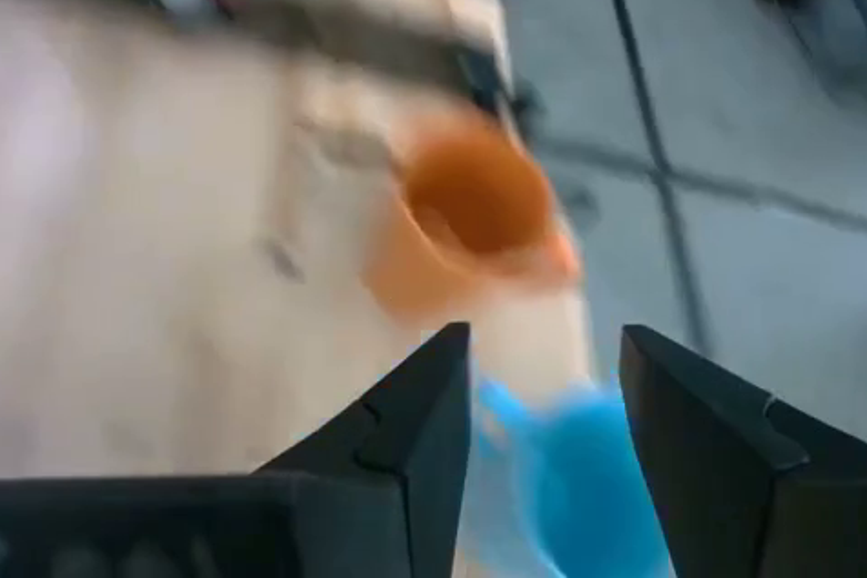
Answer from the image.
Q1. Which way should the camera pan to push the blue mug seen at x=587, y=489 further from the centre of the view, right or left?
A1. left

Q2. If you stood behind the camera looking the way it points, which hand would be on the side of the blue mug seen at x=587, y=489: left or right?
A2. right

